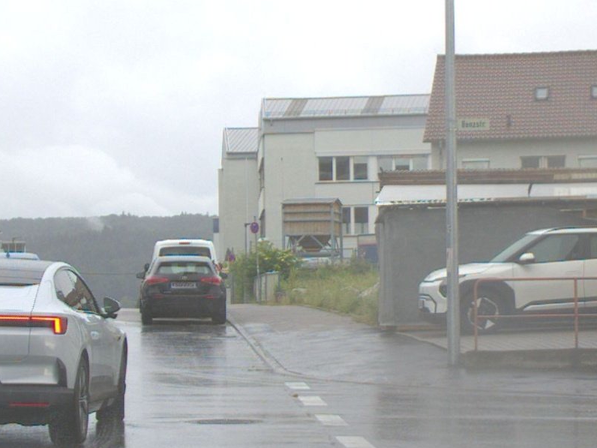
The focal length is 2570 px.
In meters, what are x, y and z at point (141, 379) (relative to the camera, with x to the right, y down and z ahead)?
(-1.45, 1.43, 23.73)

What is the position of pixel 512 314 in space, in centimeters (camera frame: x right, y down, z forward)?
(322, 135, 3881)

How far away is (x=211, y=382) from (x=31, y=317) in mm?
33530

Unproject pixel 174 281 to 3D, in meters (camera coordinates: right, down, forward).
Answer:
(-2.60, 1.18, 53.87)

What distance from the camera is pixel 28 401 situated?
66.5ft

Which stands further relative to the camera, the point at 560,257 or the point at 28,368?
the point at 560,257

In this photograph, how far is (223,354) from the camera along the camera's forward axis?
53692 millimetres

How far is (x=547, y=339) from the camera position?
36136 mm

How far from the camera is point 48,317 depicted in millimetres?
20429

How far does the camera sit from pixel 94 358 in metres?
20.7

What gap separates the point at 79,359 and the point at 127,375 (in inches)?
89.7

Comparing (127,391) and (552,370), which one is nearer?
(127,391)

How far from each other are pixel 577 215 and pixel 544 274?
321cm

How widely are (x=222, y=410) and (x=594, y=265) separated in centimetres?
1631

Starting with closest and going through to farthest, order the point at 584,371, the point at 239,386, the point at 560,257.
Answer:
the point at 584,371, the point at 560,257, the point at 239,386

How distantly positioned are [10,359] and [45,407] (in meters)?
0.47

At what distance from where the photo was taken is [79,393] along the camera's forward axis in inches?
807

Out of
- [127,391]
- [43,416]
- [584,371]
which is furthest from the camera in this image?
[584,371]

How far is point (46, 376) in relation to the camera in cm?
2030

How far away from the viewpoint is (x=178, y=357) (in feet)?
176

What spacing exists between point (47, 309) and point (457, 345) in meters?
16.4

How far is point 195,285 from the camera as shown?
2103 inches
